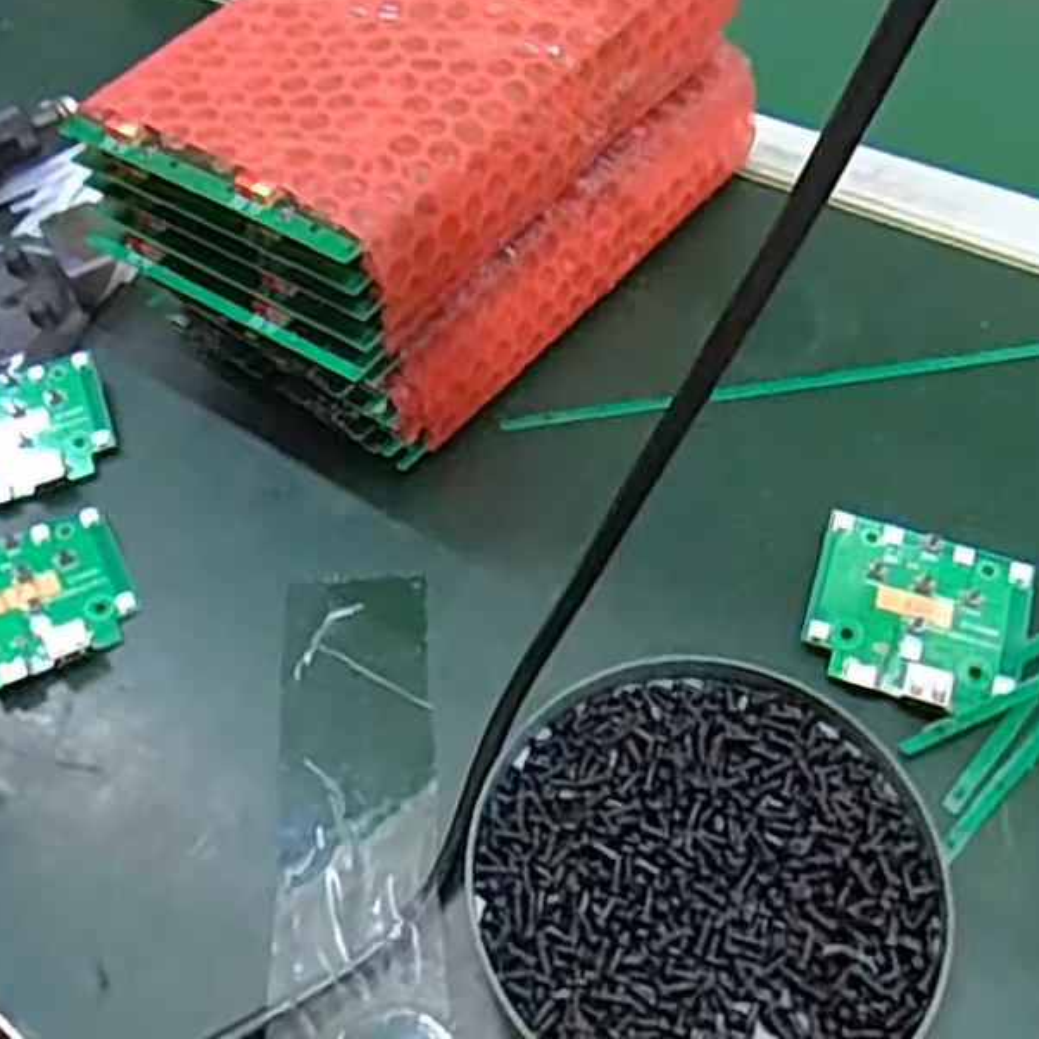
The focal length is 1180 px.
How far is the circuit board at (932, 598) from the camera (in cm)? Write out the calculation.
Edge pixels: (813, 577), (1027, 637)
True size ≈ 6.5 cm
Size in pixels = √((1027 - 813)² + (637 - 577)²) = 222 px
Distance = focal length × true size / size in pixels = 1180 × 6.5 / 222 = 34.5 cm
